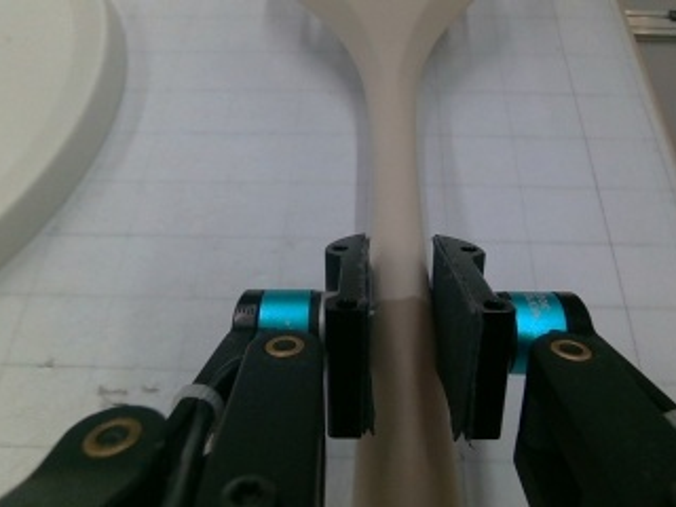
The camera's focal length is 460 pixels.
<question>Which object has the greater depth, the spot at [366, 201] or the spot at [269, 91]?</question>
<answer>the spot at [269, 91]</answer>
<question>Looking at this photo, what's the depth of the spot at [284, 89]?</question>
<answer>0.163 m</answer>
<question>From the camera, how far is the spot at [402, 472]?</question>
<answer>0.080 m</answer>
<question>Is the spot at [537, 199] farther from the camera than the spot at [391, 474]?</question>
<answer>yes</answer>
